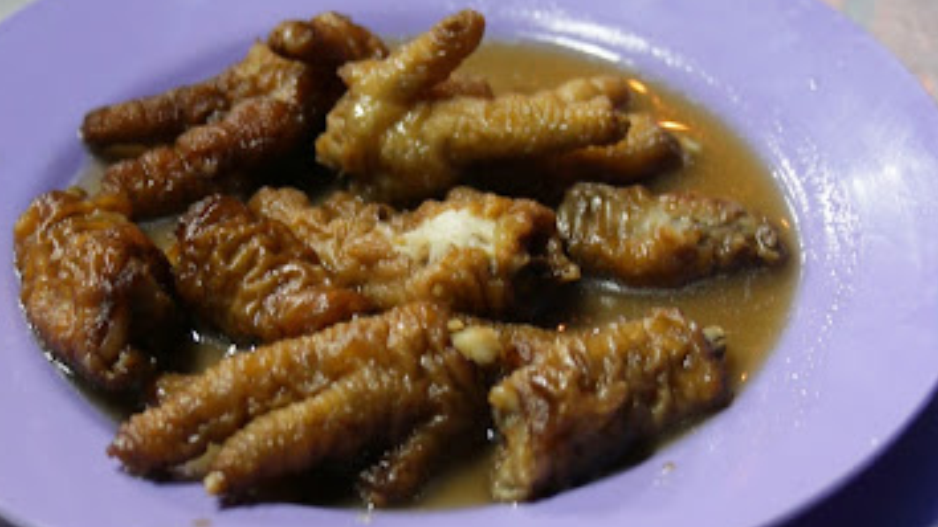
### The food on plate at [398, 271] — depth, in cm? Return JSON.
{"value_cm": 66.9}

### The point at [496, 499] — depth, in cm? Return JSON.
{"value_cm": 62.4}

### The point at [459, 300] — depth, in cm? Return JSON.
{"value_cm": 65.9}

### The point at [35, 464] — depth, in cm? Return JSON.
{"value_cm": 62.0}

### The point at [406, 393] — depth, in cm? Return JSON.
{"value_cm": 63.1}

